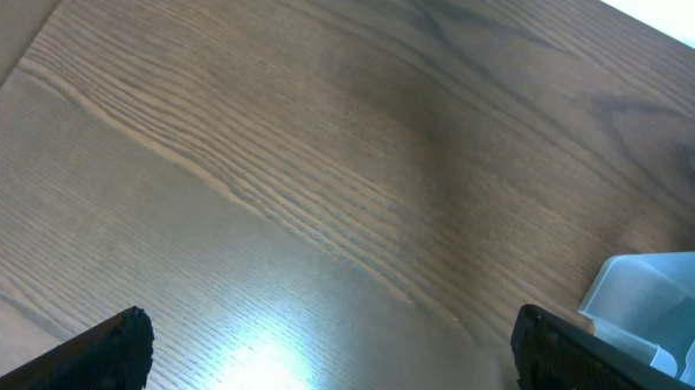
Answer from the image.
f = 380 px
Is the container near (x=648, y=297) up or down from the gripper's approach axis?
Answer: down
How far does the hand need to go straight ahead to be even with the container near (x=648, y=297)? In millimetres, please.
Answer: 189 millimetres
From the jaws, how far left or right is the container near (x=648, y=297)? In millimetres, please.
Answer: 289 millimetres right
